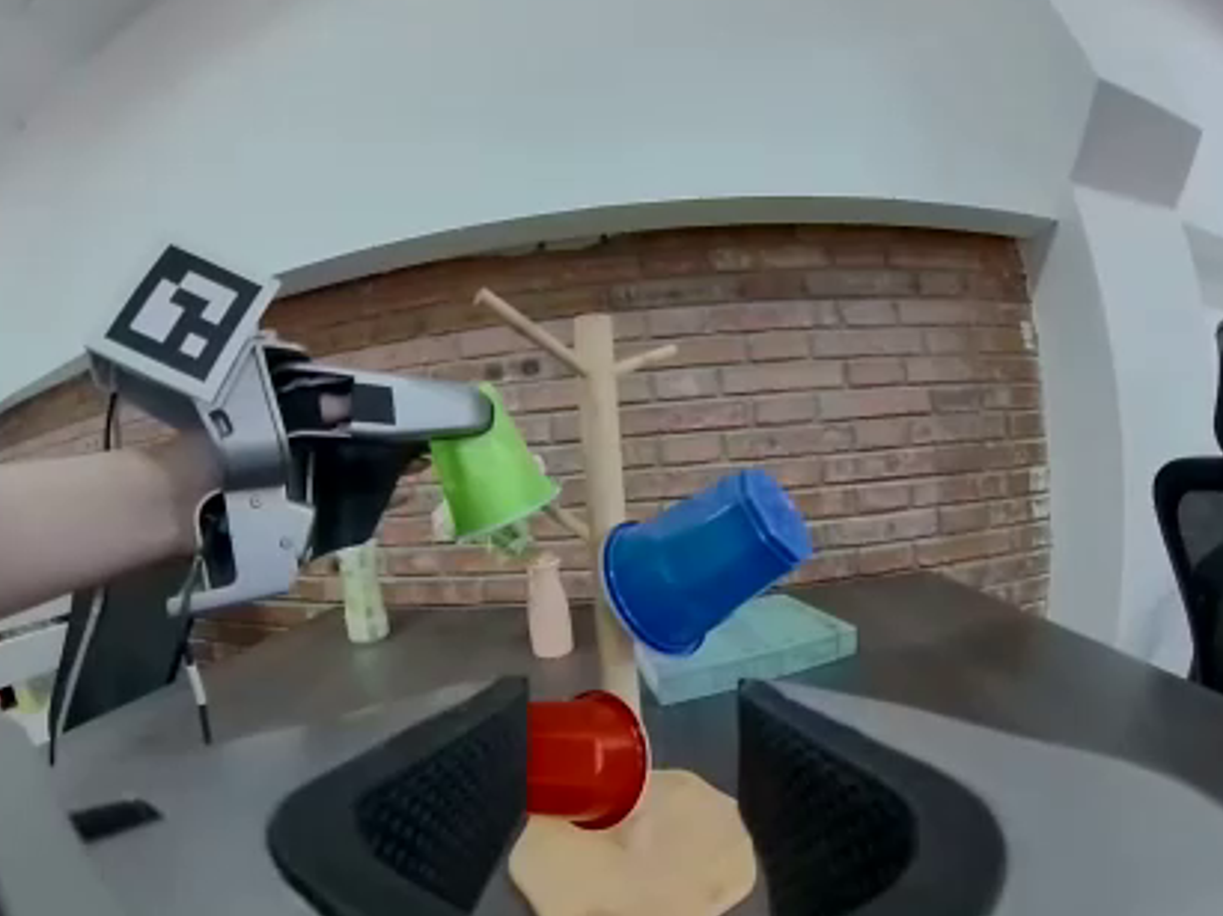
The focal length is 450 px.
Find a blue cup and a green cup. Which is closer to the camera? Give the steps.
Blue cup: pixel (685, 569), depth ≈ 18.2 cm
Green cup: pixel (492, 477), depth ≈ 23.7 cm
Depths: 18.2 < 23.7
Closer to the camera: blue cup
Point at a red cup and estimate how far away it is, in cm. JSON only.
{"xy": [584, 742], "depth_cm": 18.5}
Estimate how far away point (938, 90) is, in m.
0.619
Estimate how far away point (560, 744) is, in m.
0.179
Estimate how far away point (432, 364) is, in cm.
83.1
